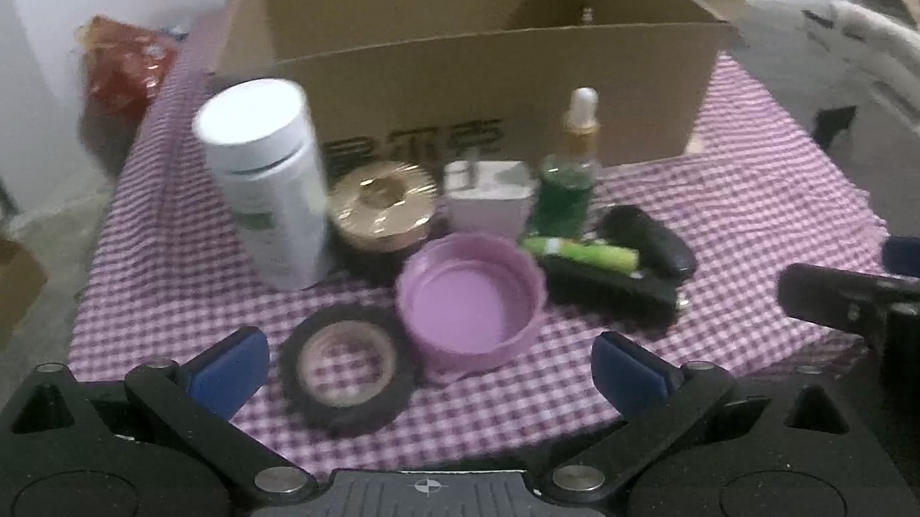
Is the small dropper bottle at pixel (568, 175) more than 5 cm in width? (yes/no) No
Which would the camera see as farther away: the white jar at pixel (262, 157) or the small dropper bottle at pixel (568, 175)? The small dropper bottle
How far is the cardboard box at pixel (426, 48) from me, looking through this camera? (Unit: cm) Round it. Around 24 cm
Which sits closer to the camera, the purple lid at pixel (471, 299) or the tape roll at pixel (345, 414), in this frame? The tape roll
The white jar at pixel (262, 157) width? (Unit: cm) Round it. Around 5 cm
